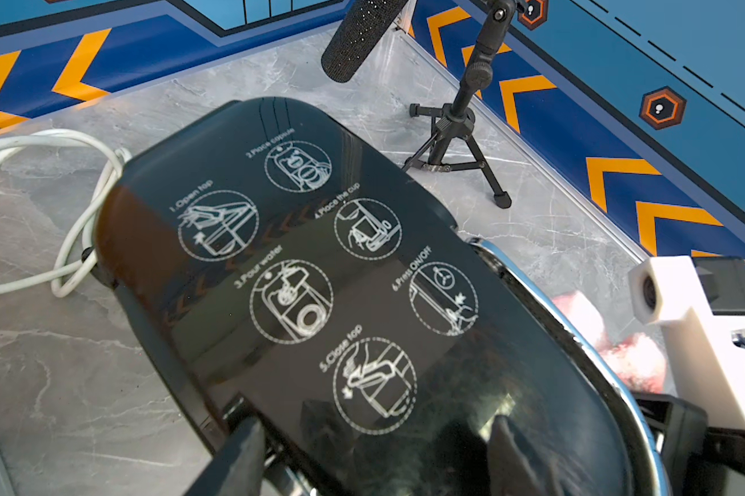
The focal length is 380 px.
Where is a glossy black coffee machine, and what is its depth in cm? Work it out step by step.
Location: (319, 315)
Edges: (263, 495), (505, 258)
Span in the image = sqrt((505 - 263)**2 + (495 - 258)**2) = 339 px
True span ~ 9.4 cm
Depth = focal length * true span / span in the image = 380 * 9.4 / 339 = 10.5 cm
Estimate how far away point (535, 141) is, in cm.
59.2
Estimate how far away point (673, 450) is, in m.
0.16
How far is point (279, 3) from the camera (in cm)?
53.4
